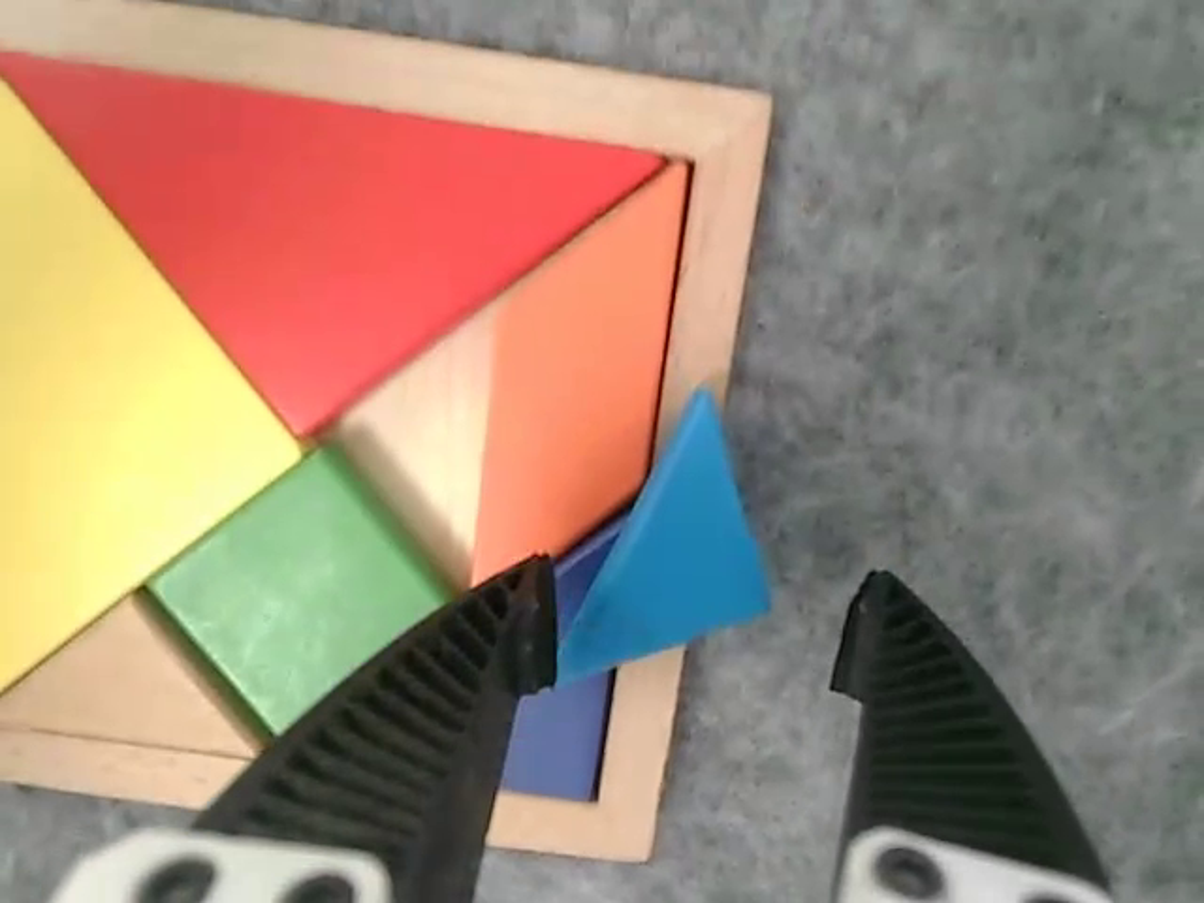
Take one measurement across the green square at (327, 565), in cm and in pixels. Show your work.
Actual size ≈ 3.7 cm
Edge pixels: (208, 661), (392, 514)
Size in the image = √((392 − 208)² + (661 − 514)²) = 236 px
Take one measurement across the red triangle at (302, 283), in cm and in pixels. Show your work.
Actual size ≈ 4.6 cm
Edge pixels: (282, 417), (331, 103)
Size in the image = √((331 − 282)² + (417 − 103)²) = 318 px
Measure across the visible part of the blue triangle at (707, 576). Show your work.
Actual size ≈ 2.4 cm
Edge pixels: (622, 531), (766, 608)
Size in the image = √((766 − 622)² + (608 − 531)²) = 163 px
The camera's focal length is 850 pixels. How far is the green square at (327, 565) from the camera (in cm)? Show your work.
Distance from the camera = focal length × actual size ÷ size in the image = 850 × 3.7 ÷ 236 = 13.3 cm
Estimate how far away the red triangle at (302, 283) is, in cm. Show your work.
Distance from the camera = focal length × actual size ÷ size in the image = 850 × 4.6 ÷ 318 = 12.3 cm
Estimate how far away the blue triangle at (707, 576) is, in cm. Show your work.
Distance from the camera = focal length × actual size ÷ size in the image = 850 × 2.4 ÷ 163 = 12.5 cm
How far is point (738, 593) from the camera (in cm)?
12.2
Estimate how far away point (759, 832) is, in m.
0.15
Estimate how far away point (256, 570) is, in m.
0.13
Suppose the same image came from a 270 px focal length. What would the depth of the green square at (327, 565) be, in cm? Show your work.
Distance from the camera = focal length × actual size ÷ size in the image = 270 × 3.7 ÷ 236 = 4.2 cm
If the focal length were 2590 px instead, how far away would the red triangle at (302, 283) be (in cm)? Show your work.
Distance from the camera = focal length × actual size ÷ size in the image = 2590 × 4.6 ÷ 318 = 37.5 cm
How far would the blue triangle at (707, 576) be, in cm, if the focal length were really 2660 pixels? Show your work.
Distance from the camera = focal length × actual size ÷ size in the image = 2660 × 2.4 ÷ 163 = 39.2 cm
